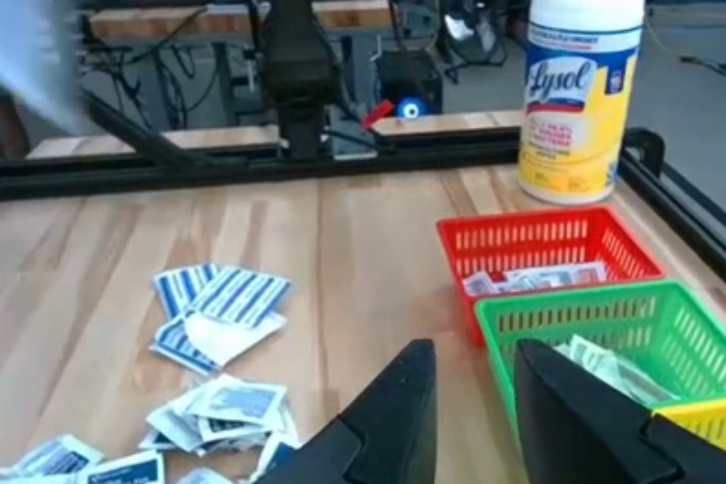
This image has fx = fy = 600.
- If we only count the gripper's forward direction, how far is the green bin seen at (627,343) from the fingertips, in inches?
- Roughly 11.7 in.
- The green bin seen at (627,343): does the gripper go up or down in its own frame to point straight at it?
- Down.
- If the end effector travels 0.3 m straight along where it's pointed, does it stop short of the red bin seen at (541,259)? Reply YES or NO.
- YES.
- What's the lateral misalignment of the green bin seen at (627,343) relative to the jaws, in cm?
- Right: 13.3 cm.
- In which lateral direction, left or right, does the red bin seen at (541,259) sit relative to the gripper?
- Right.
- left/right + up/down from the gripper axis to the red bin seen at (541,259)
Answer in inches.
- Right: 3.3 in, then down: 4.8 in.
